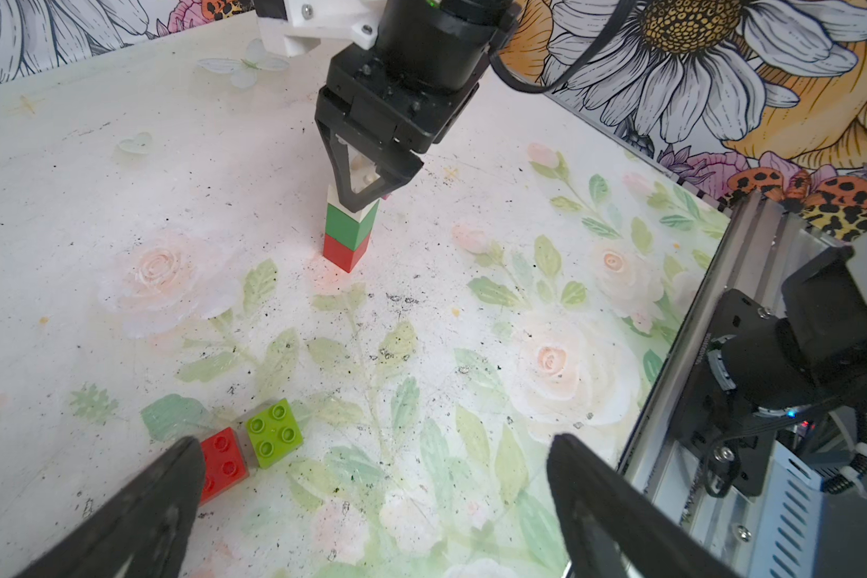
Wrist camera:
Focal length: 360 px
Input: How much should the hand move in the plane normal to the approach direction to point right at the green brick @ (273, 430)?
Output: 7.4 cm to the left; 12.3 cm down.
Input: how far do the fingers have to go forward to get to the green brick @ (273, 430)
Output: 10.6 cm.
